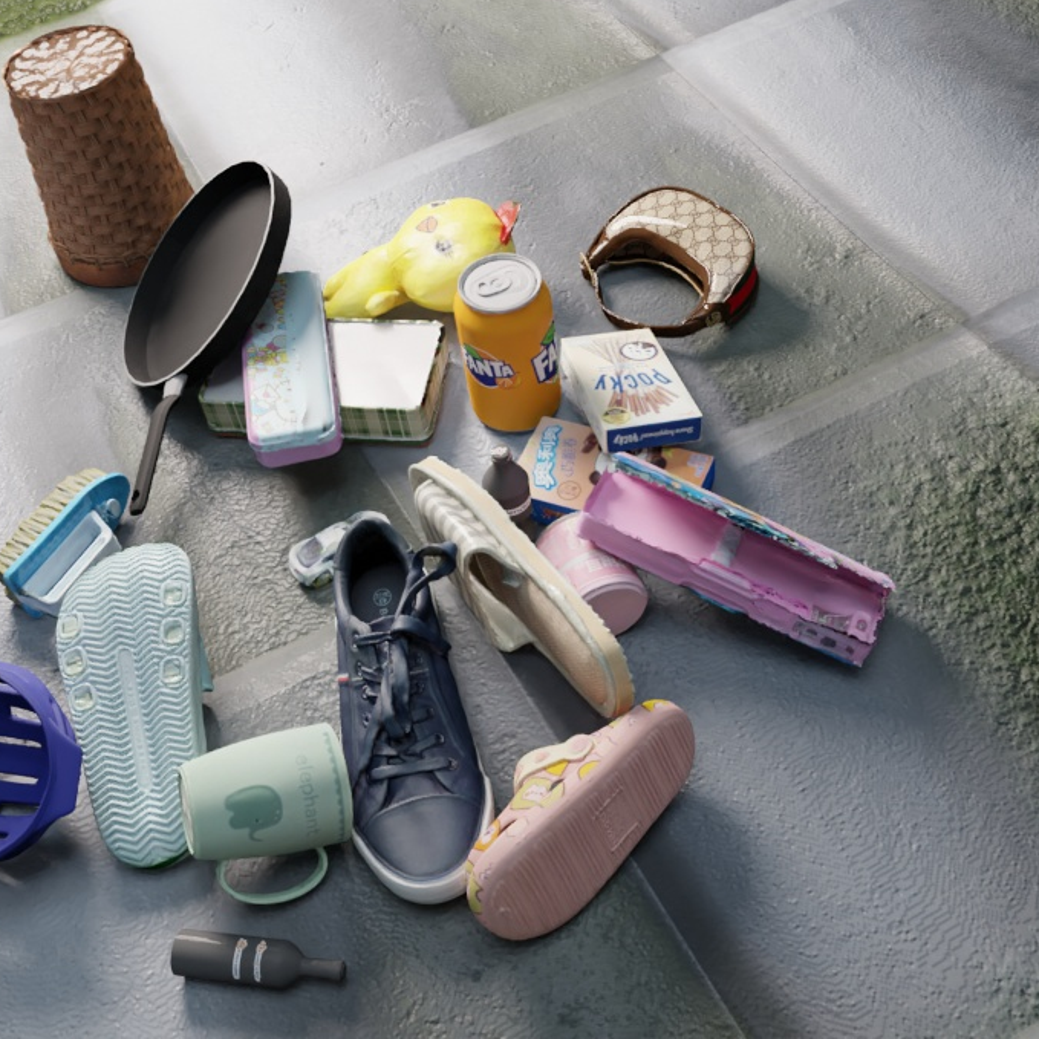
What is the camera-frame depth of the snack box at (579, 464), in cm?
113.0
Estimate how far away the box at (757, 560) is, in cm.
101.9
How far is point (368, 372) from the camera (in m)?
1.207
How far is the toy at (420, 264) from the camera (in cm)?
128.3
